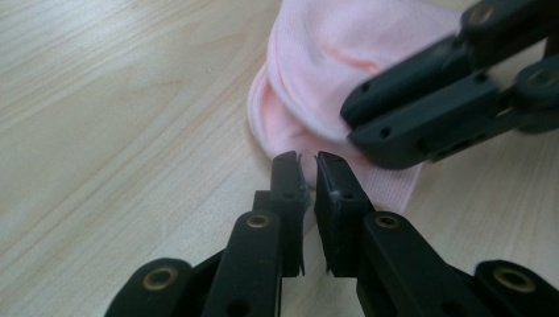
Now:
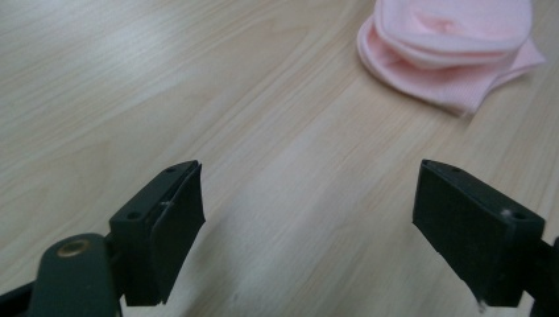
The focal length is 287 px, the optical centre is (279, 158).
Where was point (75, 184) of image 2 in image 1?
out of view
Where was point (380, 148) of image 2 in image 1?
hidden
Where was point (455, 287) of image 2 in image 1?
out of view
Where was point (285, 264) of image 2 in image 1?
out of view
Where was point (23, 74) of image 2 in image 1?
out of view
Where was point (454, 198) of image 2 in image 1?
on the gripper
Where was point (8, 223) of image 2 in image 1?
out of view
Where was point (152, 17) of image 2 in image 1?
out of view
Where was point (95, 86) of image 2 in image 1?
out of view
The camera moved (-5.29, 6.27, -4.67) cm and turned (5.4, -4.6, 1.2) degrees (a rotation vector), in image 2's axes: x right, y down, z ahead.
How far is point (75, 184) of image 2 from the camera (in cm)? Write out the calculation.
Same point in image 1: out of view, so can't triangulate
Depth by eye: about 12.6 cm
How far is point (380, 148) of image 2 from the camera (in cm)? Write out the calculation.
Same point in image 1: hidden, so can't triangulate
Depth by eye: about 14.1 cm
